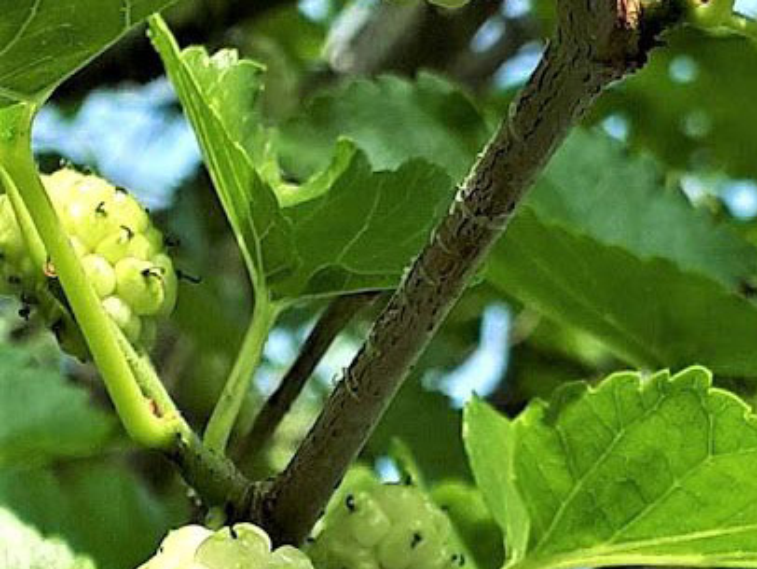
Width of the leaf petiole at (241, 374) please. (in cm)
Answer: ~0.2 centimetres
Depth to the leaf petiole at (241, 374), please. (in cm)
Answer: ~24.0 centimetres
